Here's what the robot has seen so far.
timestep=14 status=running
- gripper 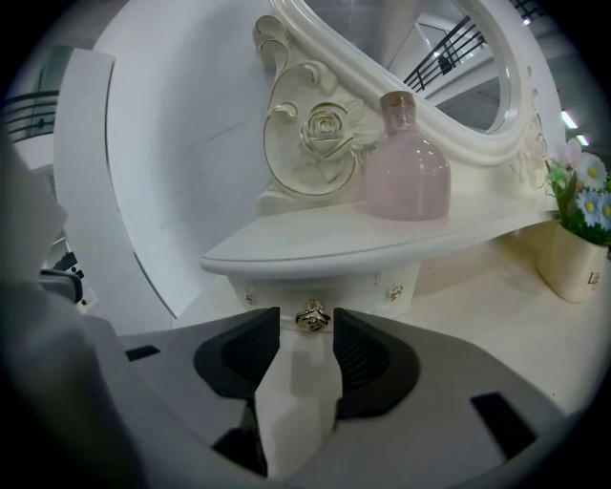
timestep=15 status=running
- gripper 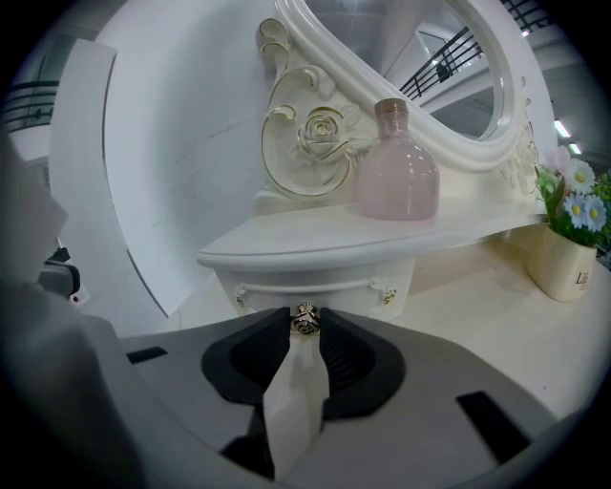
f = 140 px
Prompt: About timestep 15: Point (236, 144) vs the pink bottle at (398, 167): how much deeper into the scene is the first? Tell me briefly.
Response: Just about 10.8 cm.

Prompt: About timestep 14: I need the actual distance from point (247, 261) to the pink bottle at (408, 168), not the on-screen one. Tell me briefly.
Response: About 13.1 cm apart.

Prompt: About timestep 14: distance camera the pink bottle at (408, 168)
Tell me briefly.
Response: Roughly 8.7 cm.

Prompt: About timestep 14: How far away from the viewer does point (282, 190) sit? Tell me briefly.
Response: Point (282, 190) sits about 18.7 cm away.

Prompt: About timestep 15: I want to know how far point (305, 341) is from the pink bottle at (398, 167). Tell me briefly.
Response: approx 17.4 cm

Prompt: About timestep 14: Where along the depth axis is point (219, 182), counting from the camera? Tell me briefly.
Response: I'd estimate 23.1 cm.

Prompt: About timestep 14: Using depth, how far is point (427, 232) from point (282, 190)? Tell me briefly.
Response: Approximately 16.8 cm.

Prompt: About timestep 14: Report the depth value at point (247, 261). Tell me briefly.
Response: It's roughly 9.0 cm from the lens.

